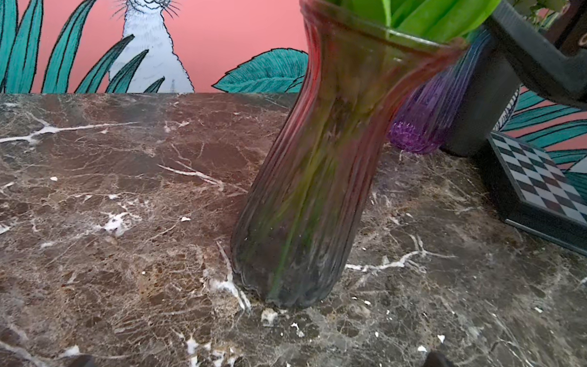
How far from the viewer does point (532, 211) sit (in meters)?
0.50

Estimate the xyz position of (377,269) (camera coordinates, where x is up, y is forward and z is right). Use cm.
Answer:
(-8.4, 35.8, 8.6)

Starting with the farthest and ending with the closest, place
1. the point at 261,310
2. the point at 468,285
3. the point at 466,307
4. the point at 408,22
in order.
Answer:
the point at 468,285 → the point at 466,307 → the point at 261,310 → the point at 408,22

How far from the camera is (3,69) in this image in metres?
0.39

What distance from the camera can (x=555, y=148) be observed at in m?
0.70

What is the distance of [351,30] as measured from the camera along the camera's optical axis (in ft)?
0.53

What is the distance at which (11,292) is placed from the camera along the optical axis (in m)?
0.22

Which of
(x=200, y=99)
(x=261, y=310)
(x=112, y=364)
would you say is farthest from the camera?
(x=200, y=99)

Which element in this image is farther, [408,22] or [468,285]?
[468,285]

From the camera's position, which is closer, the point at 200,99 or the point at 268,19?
the point at 200,99

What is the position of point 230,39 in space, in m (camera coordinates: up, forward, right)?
(0.232, 0.557, -0.111)

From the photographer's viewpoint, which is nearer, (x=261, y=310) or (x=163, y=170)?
(x=261, y=310)

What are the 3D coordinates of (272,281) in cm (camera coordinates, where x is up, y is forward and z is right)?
(-7.2, 25.8, -1.8)

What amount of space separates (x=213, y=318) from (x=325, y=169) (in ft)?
0.47

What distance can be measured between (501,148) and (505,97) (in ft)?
0.30

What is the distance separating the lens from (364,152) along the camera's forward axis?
214 millimetres

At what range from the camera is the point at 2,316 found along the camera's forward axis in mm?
203

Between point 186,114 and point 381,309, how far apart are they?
35.0 cm

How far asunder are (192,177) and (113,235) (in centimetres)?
11.4

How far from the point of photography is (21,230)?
0.25 metres

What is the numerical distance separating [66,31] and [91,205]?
26.2 centimetres

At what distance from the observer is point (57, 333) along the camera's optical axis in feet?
0.68

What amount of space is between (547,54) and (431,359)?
0.17 m
